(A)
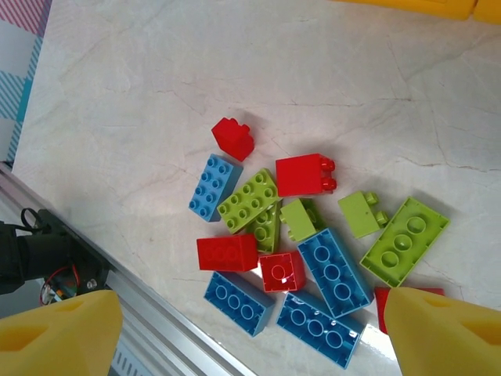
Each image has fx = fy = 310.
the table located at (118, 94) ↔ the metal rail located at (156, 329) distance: 317 millimetres
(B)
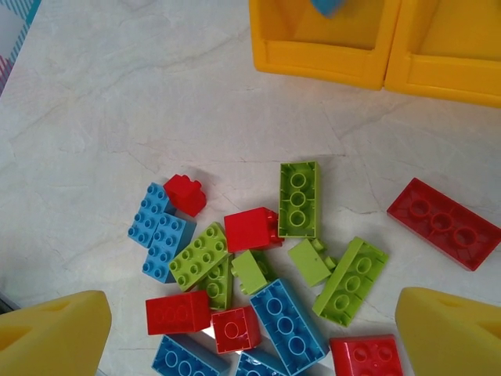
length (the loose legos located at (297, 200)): 64 millimetres
